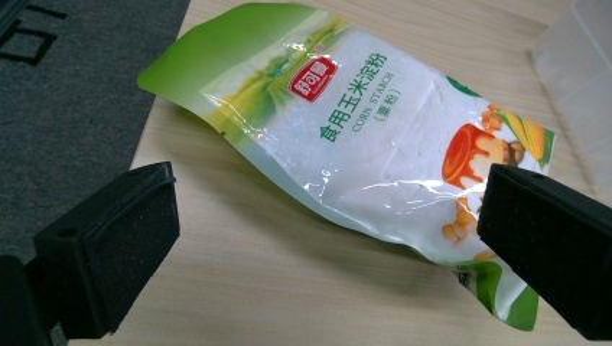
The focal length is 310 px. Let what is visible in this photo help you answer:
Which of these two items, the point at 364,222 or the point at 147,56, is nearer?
the point at 364,222

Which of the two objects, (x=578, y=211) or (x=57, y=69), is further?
(x=57, y=69)

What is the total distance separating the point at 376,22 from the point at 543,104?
0.17 metres

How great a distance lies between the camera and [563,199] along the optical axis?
70 millimetres

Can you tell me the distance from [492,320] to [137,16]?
1.27 m

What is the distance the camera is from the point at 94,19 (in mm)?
1006

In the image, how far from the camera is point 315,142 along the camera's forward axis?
0.16 meters

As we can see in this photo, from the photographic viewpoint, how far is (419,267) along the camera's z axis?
17.5cm

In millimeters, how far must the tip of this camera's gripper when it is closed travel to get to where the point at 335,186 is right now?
38

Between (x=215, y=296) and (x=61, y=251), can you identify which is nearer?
(x=61, y=251)

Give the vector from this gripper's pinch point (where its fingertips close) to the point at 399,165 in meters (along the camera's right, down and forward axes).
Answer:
(0.036, -0.011, 0.040)

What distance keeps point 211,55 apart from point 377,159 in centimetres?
10.2

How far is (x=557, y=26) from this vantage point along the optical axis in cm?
28.4

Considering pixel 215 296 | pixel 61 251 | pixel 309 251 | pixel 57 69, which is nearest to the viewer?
pixel 61 251

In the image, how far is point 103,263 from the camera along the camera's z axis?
5.9cm

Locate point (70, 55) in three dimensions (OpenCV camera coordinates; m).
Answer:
(-0.703, -0.352, 0.925)

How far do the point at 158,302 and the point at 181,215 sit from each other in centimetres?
3.9

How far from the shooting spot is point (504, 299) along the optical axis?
141 millimetres

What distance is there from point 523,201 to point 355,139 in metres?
0.09

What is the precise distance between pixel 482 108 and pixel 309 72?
3.81 inches

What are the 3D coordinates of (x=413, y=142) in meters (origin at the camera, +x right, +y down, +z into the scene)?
(0.054, -0.016, 0.158)

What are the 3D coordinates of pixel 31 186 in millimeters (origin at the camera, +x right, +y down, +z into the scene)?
(-656, 32, 741)

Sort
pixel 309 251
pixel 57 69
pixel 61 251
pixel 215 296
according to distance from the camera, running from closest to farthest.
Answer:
pixel 61 251
pixel 215 296
pixel 309 251
pixel 57 69

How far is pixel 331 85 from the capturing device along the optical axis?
17.3 centimetres

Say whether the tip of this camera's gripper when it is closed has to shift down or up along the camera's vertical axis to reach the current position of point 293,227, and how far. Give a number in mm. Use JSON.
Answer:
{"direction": "down", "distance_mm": 21}

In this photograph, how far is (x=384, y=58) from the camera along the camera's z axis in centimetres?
18.4

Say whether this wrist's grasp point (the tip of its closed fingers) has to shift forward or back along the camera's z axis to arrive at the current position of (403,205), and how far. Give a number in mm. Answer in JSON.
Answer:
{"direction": "forward", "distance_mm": 35}
